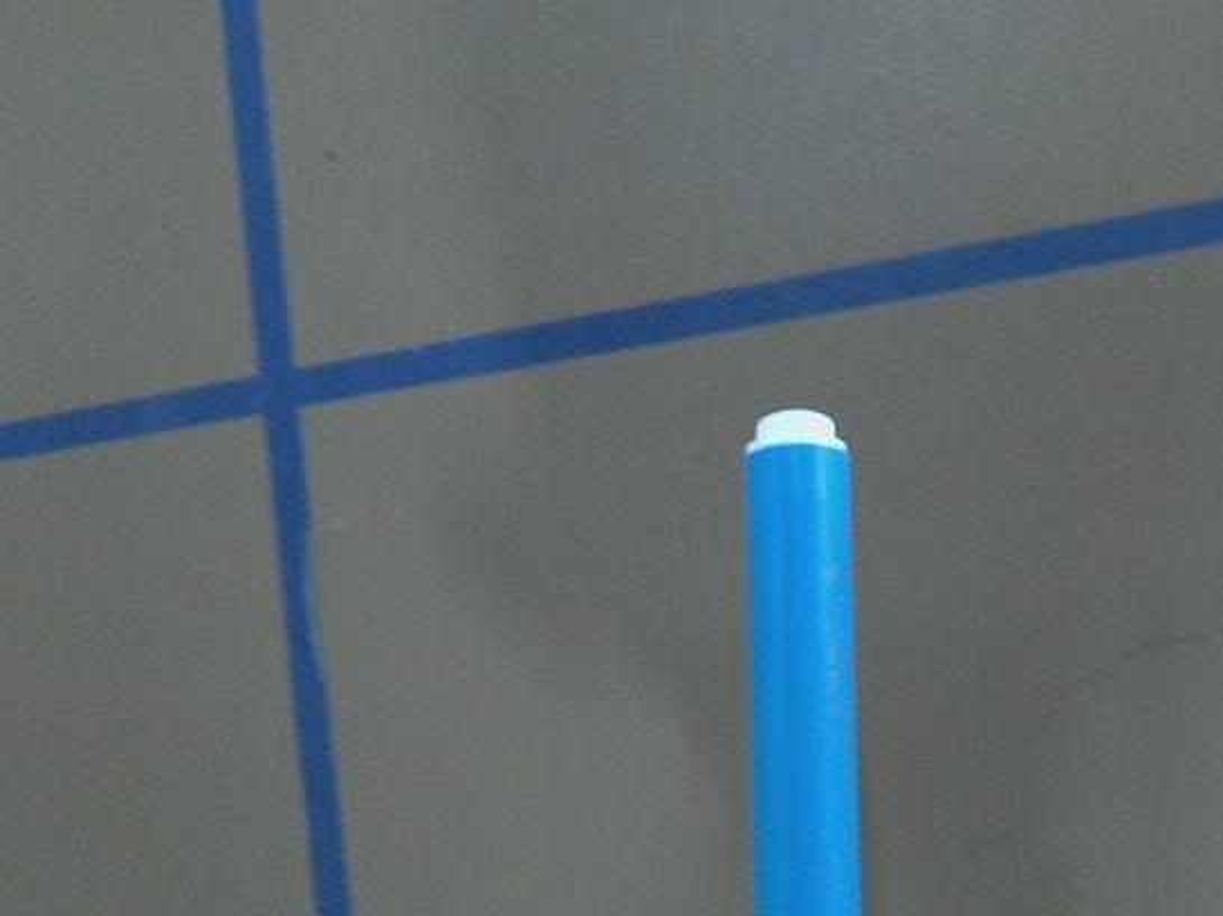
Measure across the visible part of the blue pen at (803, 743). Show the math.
Physical size ≈ 1.3 cm
Edge pixels: (752, 744), (855, 742)
Size in pixels = √((855 - 752)² + (744 - 742)²) = 103 px
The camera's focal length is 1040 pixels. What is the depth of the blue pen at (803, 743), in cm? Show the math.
Distance from the camera = focal length × physical size / size in pixels = 1040 × 1.3 / 103 = 13.1 cm
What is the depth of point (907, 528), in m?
0.247
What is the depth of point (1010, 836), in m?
0.244
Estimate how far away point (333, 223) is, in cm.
26.5
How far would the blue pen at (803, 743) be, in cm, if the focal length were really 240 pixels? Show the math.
Distance from the camera = focal length × physical size / size in pixels = 240 × 1.3 / 103 = 3.0 cm
